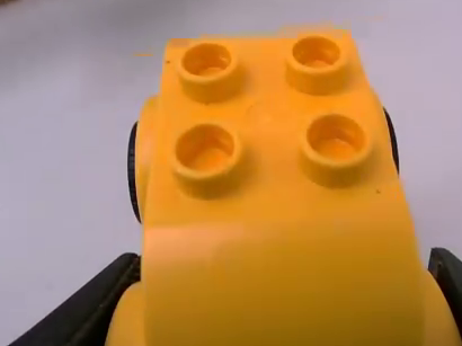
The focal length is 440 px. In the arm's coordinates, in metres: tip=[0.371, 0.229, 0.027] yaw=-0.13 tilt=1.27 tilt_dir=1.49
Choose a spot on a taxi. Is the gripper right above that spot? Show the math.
Taxi: pixel (280, 212)
Going straight down, the gripper lands at: (284, 277)
Offset right in the image ≈ 0.005 m
Offset up in the image ≈ -0.009 m (as if seen from straight overhead; perspective puts the point's pixel above the landing spot)
Image right, in the arm's axes = (cos(yaw), sin(yaw)) = (cos(-0.13), sin(-0.13)) = (0.992, -0.130)
Image up, in the arm's axes = (-sin(yaw), cos(yaw)) = (0.130, 0.992)
Move = offset right · image right + offset up · image up = 0.005 · (0.992, -0.130) + (-0.009) · (0.130, 0.992) = (0.004, -0.010) m
New position = tip + move = (0.371, 0.229) + (0.004, -0.010) = (0.375, 0.219) m
Distance to move = √(0.004² + (-0.010)²) = 0.011 m
Lined up (within 0.02 m)? 0.011 < 0.02, so yes
